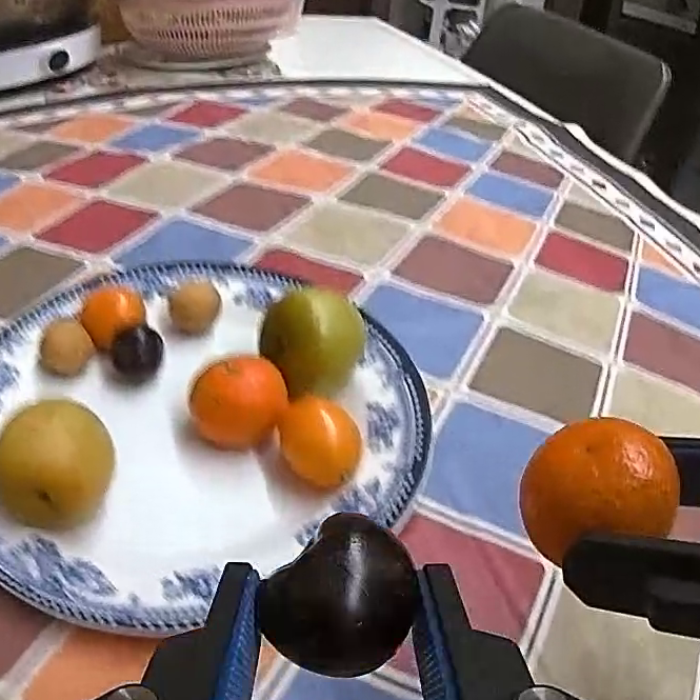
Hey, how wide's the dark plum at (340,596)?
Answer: About 3.0cm, judging by the image.
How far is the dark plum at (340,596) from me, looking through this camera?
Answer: It's roughly 10.9cm from the lens.
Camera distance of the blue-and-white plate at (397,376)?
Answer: Maybe 30.2cm.
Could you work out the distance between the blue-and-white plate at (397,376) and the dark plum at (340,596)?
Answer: About 20.1cm, straight-line.
